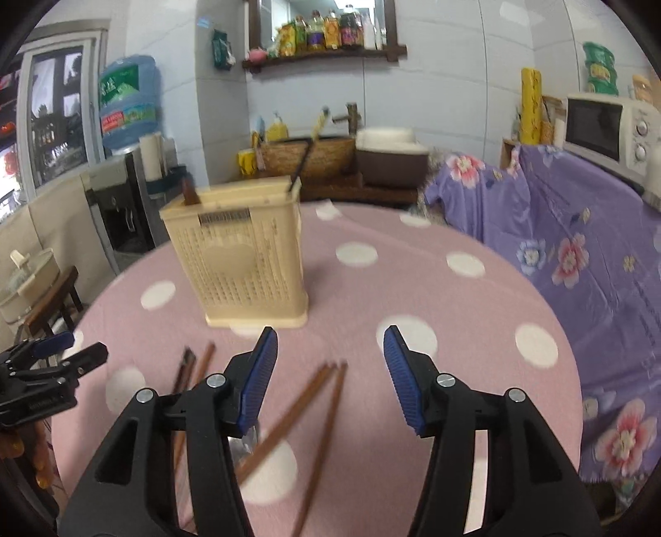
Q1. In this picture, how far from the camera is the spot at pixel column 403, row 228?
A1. It's roughly 50.1 cm from the lens.

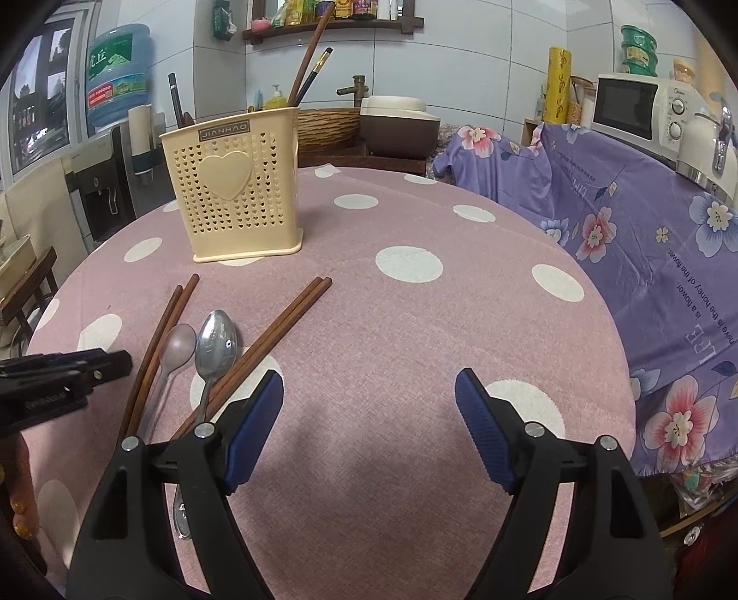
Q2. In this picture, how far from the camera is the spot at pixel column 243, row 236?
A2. It's roughly 27.8 cm from the lens.

